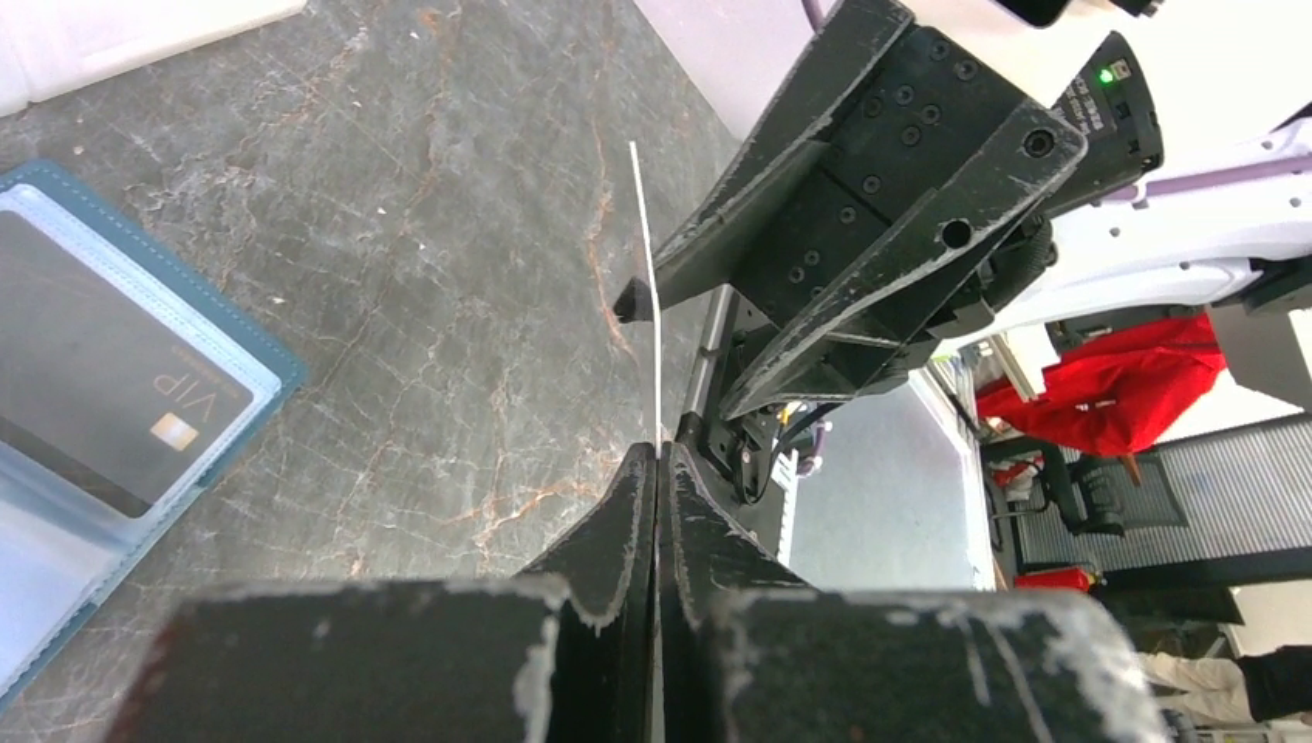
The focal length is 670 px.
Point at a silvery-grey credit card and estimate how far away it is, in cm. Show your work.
Location: (121, 403)
Edges: (17, 449), (130, 300)
Apparent size = √((130 − 17)² + (449 − 300)²) = 187 px
Physical size ≈ 5.3 cm
Depth = focal length × physical size ÷ apparent size = 670 × 5.3 ÷ 187 = 19.0 cm
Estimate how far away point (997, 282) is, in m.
0.319
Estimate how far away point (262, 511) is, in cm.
23.3
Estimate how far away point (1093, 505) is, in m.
3.684
